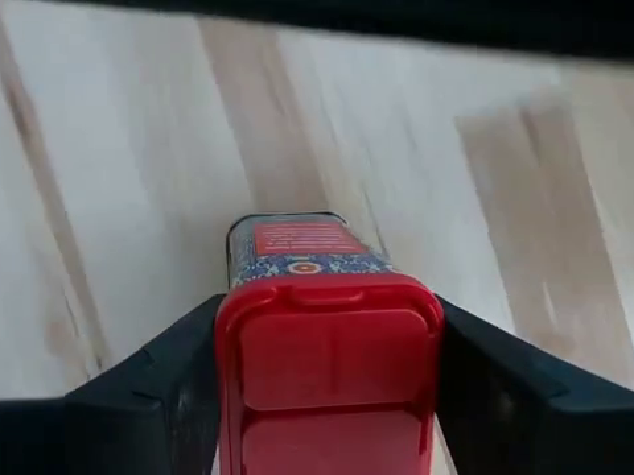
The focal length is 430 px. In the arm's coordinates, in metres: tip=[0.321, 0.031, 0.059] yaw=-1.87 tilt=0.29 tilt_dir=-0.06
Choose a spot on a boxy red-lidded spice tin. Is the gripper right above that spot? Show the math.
Boxy red-lidded spice tin: pixel (326, 356)
Spot straight below the gripper: (325, 312)
Gap right in the picture ≈ -0.001 m
Gap up in the picture ≈ -0.001 m
Picture right, in the arm's axes = (cos(yaw), sin(yaw)) = (cos(-1.87), sin(-1.87)) = (-0.295, -0.956)
Picture up, in the arm's axes = (-sin(yaw), cos(yaw)) = (0.956, -0.295)
Move = gap right × picture right + gap up × picture up = -0.001 × (-0.295, -0.956) + (-0.001) × (0.956, -0.295) = (-0.001, 0.001) m
New position = tip + move = (0.321, 0.031) + (-0.001, 0.001) = (0.320, 0.032) m
Length of the move = √((-0.001)² + 0.001²) = 0.001 m
Lined up (within 0.02 m)? 0.001 < 0.02, so yes
